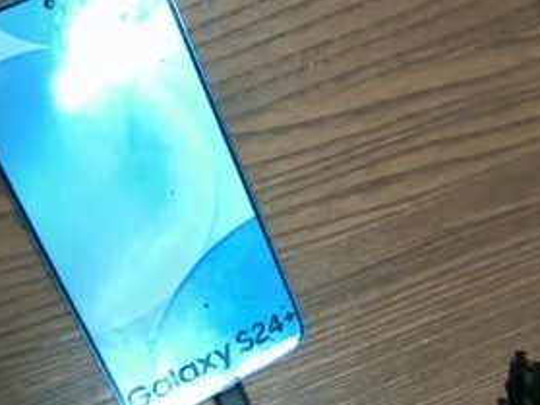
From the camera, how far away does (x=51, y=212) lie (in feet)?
0.665

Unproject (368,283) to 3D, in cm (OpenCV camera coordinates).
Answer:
(3.9, 3.3, 26.4)

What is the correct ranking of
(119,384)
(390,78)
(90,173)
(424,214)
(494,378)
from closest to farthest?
(90,173), (119,384), (390,78), (424,214), (494,378)

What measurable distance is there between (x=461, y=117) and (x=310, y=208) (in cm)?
7.4

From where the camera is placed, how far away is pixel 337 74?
0.238 m

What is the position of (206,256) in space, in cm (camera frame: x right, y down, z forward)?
(-2.3, 1.9, 22.6)

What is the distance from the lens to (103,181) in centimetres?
20.6

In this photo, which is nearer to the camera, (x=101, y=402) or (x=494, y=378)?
(x=101, y=402)

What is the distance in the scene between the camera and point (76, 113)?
0.198m

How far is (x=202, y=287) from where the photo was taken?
0.748ft

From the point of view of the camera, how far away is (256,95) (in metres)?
0.228

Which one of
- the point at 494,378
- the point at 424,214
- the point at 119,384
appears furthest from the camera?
the point at 494,378

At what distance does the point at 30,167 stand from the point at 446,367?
19.8 centimetres

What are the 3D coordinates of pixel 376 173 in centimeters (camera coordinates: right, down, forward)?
(4.1, -1.2, 25.4)

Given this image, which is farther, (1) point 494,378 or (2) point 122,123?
(1) point 494,378

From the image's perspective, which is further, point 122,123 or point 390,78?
point 390,78

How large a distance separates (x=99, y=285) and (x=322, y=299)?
9.1 centimetres

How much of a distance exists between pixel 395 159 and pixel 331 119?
3.4cm

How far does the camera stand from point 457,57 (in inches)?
10.09

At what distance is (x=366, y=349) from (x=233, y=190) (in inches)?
3.81

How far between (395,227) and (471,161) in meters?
0.043

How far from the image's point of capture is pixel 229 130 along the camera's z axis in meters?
0.227

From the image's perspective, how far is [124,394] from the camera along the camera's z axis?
0.227 metres
